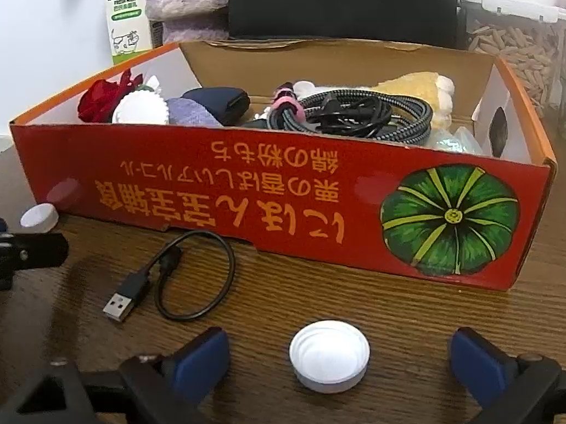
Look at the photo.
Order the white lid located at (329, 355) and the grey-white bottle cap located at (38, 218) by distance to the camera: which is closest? white lid
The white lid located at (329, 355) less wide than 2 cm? no
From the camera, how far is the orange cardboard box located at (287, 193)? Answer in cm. 18
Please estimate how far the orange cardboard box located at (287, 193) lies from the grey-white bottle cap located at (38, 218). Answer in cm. 18
